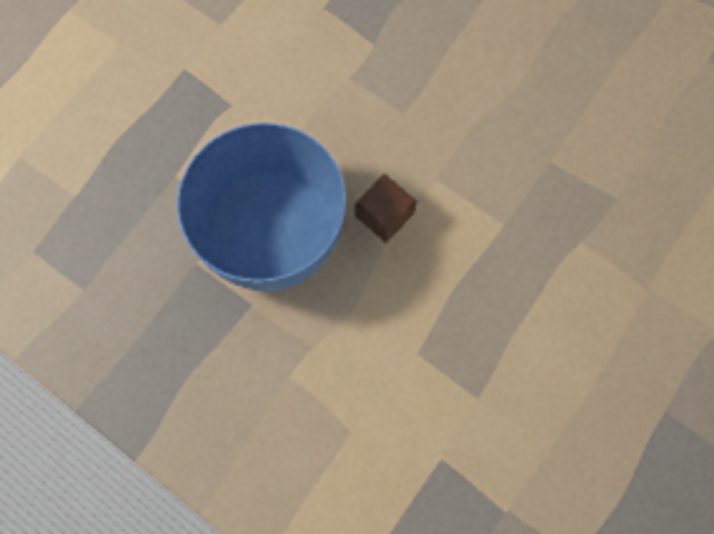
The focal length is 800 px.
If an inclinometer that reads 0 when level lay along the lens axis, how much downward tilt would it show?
around 74°
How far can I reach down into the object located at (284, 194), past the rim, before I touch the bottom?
around 0.063 m
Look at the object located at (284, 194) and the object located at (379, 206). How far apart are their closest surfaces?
around 0.010 m
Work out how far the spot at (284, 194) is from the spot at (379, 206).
around 0.079 m
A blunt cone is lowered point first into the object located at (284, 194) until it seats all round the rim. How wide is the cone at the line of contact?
around 0.111 m
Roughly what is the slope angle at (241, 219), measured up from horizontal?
around 0°
